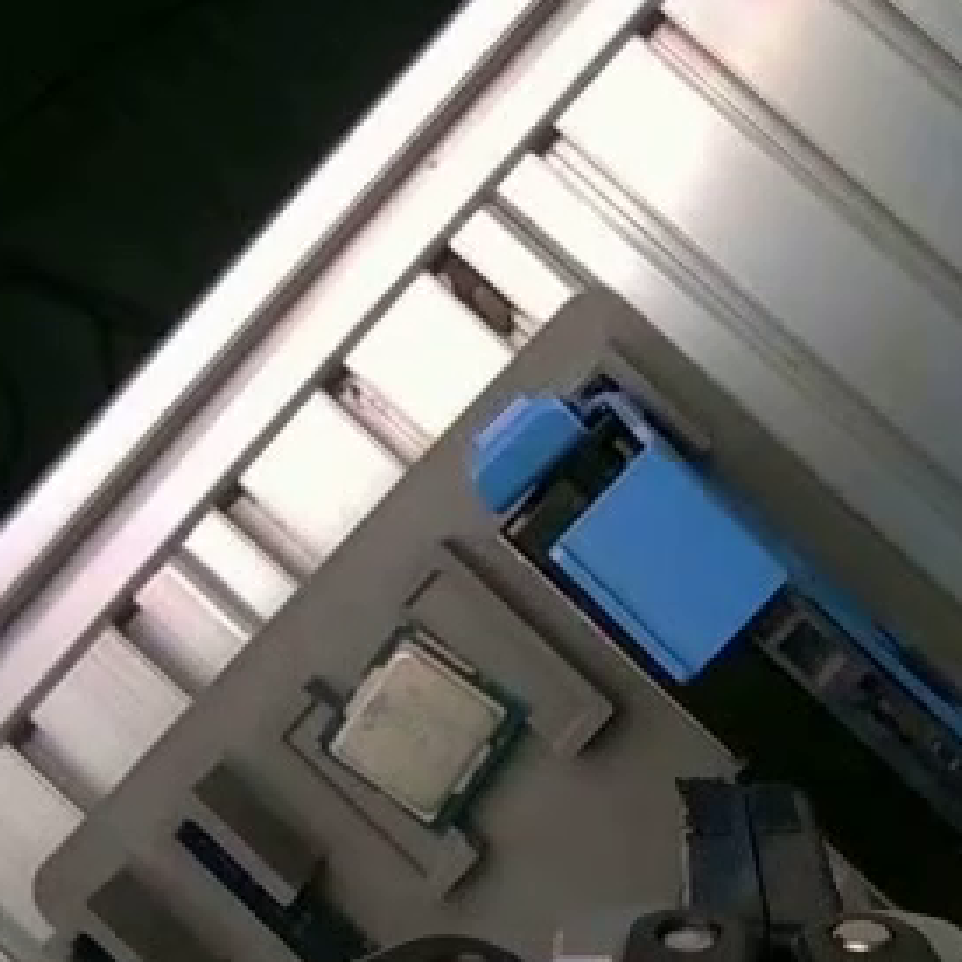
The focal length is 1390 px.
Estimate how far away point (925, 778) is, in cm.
19.0
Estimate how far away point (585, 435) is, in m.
0.183
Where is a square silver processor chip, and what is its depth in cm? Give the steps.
Position in the image: (418, 732)
Edge pixels: (358, 686), (478, 771)
Size in pixels = sqrt((478 - 358)^2 + (771 - 686)^2) = 147 px
Actual size ≈ 3.5 cm
Distance = focal length * actual size / size in pixels = 1390 * 3.5 / 147 = 33.1 cm
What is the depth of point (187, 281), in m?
1.169
